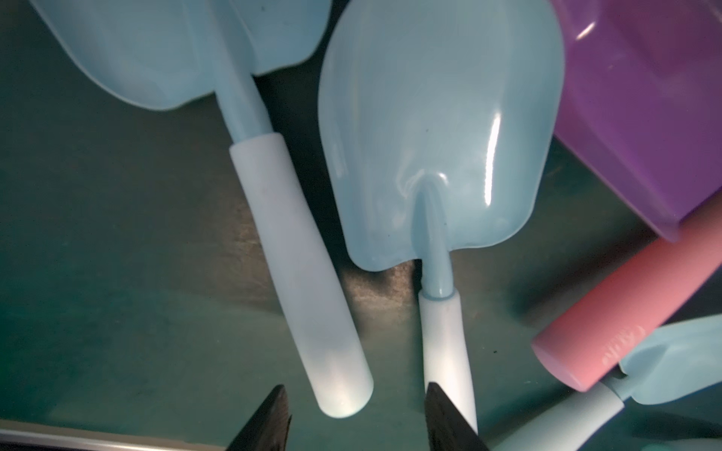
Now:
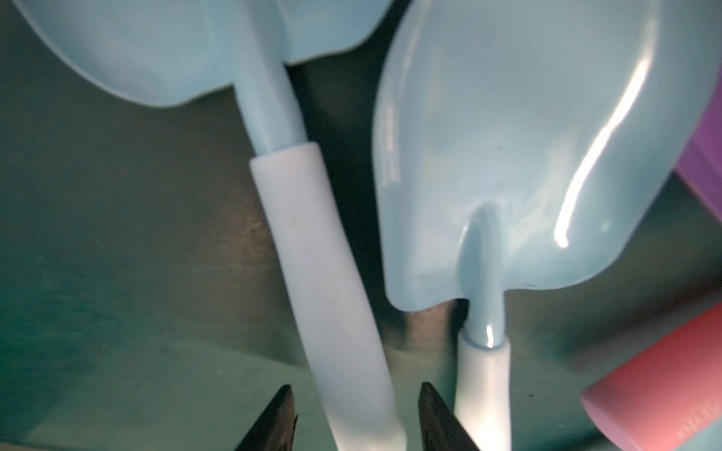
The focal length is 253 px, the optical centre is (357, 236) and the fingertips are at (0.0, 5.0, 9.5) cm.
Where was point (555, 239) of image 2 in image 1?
[483, 201]
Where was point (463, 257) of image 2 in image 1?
[413, 223]
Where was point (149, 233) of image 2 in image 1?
[155, 217]
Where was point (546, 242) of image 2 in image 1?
[476, 205]
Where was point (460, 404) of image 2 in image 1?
[427, 355]
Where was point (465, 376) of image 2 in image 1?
[426, 328]
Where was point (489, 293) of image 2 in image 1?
[436, 251]
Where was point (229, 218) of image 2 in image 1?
[219, 201]
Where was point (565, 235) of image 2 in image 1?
[490, 196]
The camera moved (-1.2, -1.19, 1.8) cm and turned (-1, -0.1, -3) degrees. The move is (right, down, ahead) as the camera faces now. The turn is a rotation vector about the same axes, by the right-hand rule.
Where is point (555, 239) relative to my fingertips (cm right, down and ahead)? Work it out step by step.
In image 1: (483, 201)
Lens distortion: small
Corrected for the turn = (483, 201) rotated by (1, 0.1, 3) degrees = (486, 203)
Parallax in x = 486 - 555 = -69 px
Pixels from centre = 486 - 357 = 129 px
Depth = (focal length × move right - pixels from centre × move ahead) / parallax = (253 × (-1.2) - 129 × 1.8) / (-69) = (-303.6 - 232.2) / (-69) = -535.8 / (-69) = 7.8 cm
Right of the camera = (x - centre x) × depth / focal length = (555 - 357) × 7.8 / 253 = 6.1 cm
Down from the camera = (y - centre y) × depth / focal length = (239 - 236) × 7.8 / 253 = 0.1 cm
From the fingertips = (right, down, depth) - fingertips = (6.1, 0.1, 7.8) - (0.0, 5.0, 9.5) = (6.1, -4.9, -1.7) cm
If I closed now, would that point be between the fingertips? no
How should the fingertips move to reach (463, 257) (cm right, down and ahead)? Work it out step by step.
In image 1: (413, 223)
Lens distortion: small
Corrected for the turn = (413, 223) rotated by (1, 0.1, 3) degrees = (414, 222)
Parallax in x = 414 - 463 = -49 px
Pixels from centre = 414 - 357 = 57 px
Depth = (focal length × move right - pixels from centre × move ahead) / parallax = (253 × (-1.2) - 57 × 1.8) / (-49) = (-303.6 - 102.6) / (-49) = -406.2 / (-49) = 8.3 cm
Right of the camera = (x - centre x) × depth / focal length = (463 - 357) × 8.3 / 253 = 3.5 cm
Down from the camera = (y - centre y) × depth / focal length = (257 - 236) × 8.3 / 253 = 0.7 cm
From the fingertips = (right, down, depth) - fingertips = (3.5, 0.7, 8.3) - (0.0, 5.0, 9.5) = (3.5, -4.3, -1.2) cm
If I closed now, would that point be between the fingertips? no
